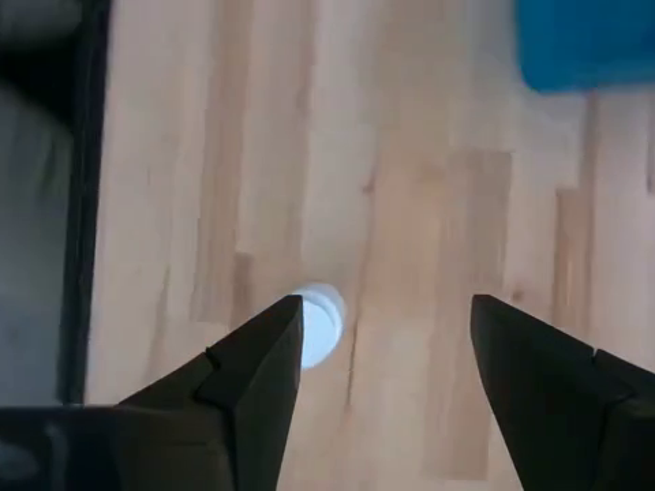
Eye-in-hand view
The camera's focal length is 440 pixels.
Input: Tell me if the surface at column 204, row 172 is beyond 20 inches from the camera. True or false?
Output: False.
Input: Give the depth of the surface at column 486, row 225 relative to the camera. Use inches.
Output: Maybe 11.3 inches.
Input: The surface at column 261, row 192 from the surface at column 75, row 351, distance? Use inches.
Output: They're about 6.6 inches apart.
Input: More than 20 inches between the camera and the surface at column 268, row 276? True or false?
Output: False.
